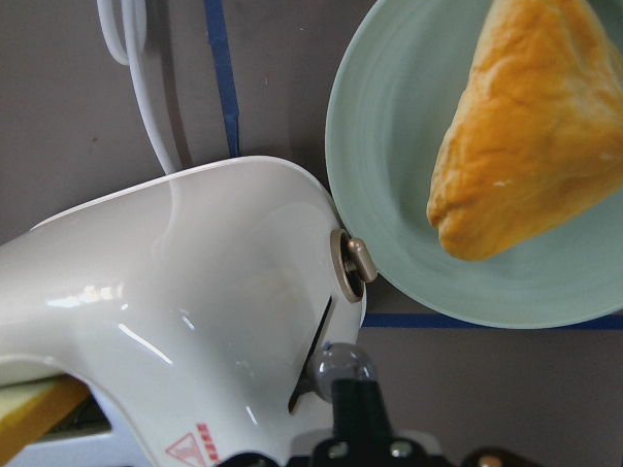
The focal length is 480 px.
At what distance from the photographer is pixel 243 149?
0.931 ft

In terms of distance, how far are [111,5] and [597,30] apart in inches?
9.07

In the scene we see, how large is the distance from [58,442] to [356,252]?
147 millimetres

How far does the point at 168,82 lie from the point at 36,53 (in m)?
0.09

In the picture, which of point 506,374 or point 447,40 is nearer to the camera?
point 447,40

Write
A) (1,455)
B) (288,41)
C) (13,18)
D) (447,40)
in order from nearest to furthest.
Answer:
(1,455) < (447,40) < (288,41) < (13,18)

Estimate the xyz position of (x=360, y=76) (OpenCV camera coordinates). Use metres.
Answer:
(0.024, -0.078, 0.236)

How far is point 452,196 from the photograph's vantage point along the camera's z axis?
22.6 centimetres

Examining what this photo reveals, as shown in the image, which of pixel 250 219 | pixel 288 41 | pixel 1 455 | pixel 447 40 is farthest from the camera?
pixel 288 41

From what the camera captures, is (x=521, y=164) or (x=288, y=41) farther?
(x=288, y=41)

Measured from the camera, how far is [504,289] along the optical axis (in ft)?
0.88

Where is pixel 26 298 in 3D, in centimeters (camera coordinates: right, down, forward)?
(-9.5, 2.2, 16.0)

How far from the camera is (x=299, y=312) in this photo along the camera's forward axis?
0.18 meters

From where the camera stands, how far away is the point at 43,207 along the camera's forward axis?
0.33 metres

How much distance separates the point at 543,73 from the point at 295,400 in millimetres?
161

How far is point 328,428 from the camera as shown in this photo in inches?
6.64

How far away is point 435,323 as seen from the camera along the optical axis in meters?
0.30

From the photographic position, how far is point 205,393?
145mm

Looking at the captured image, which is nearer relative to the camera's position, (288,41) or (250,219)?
(250,219)

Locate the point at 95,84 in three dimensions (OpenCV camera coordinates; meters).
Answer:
(-0.129, -0.089, 0.288)

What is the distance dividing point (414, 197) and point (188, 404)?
171mm

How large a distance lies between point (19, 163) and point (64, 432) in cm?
21.7

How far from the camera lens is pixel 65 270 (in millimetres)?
171
